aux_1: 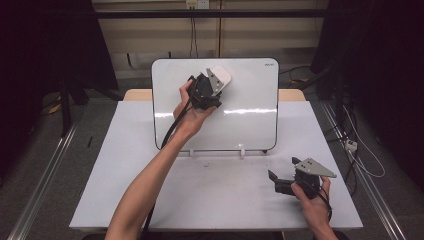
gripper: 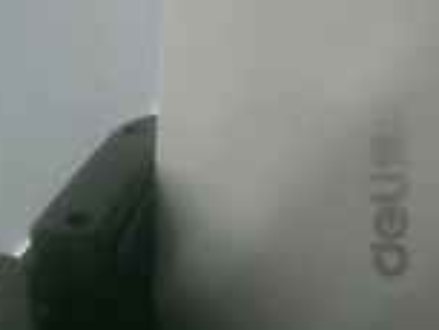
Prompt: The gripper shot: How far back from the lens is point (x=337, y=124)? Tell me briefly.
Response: Maybe 84mm.

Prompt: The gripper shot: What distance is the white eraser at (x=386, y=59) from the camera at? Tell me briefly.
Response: About 83mm from the camera.

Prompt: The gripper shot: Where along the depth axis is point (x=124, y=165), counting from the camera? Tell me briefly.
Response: 89mm from the camera.

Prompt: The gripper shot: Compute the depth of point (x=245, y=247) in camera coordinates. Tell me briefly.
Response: Close to 86mm.

